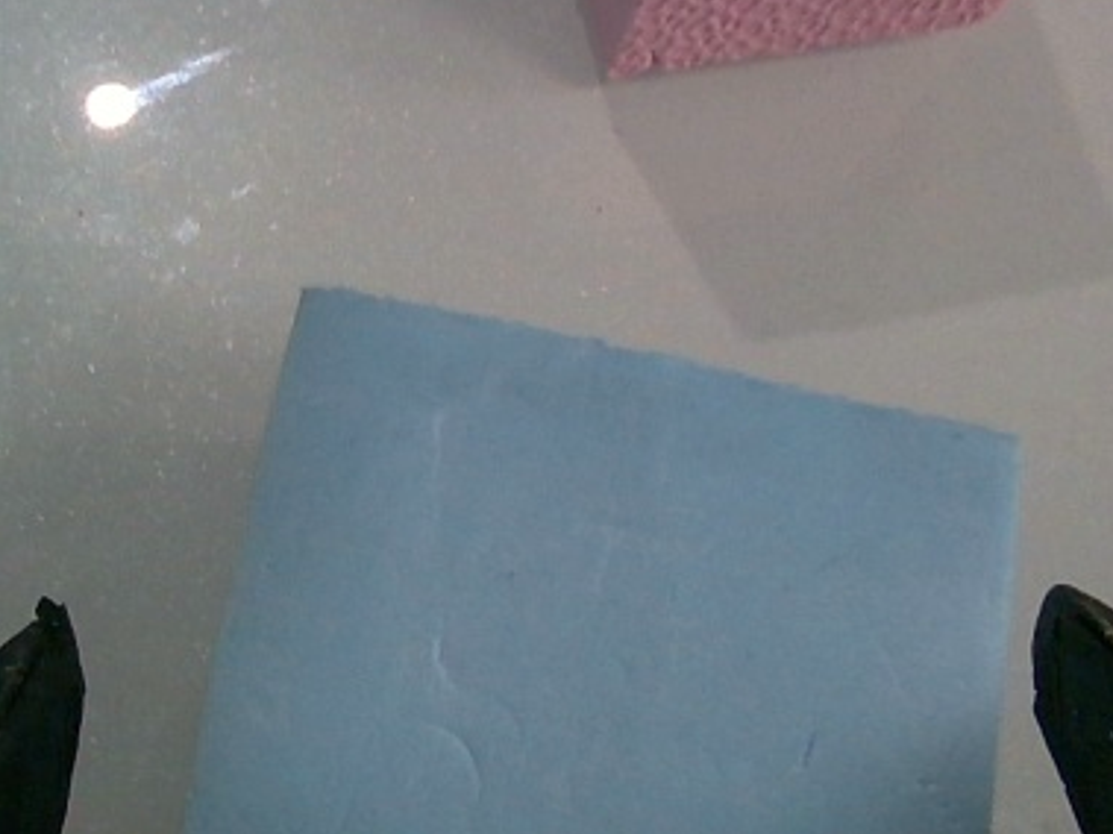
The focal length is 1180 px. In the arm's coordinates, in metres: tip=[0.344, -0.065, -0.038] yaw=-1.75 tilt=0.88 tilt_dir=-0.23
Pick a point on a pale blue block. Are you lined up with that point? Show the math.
Pale blue block: at (606, 712)
Going straight down, the gripper lands at: (522, 601)
Offset right in the picture ~ 0.004 m
Offset up in the picture ~ -0.010 m
Picture right, in the arm's axes = (cos(yaw), sin(yaw)) = (cos(-1.75), sin(-1.75)) = (-0.178, -0.984)
Picture up, in the arm's axes = (-sin(yaw), cos(yaw)) = (0.984, -0.178)
Move = offset right * picture right + offset up * picture up = 0.004 * (-0.178, -0.984) + (-0.010) * (0.984, -0.178) = (-0.011, -0.002) m
Target = tip + move = (0.344, -0.065) + (-0.011, -0.002) = (0.333, -0.067) m
Length of the move = sqrt((-0.011)**2 + (-0.002)**2) = 0.011 m
Lined up (within 0.02 m)? 0.011 < 0.02, so yes
